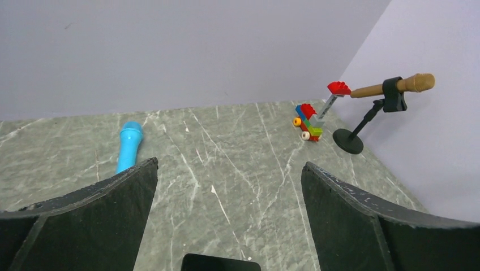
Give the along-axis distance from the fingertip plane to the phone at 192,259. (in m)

0.022

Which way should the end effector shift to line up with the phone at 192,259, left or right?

left

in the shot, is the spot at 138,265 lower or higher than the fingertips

lower

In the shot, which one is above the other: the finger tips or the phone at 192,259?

the finger tips

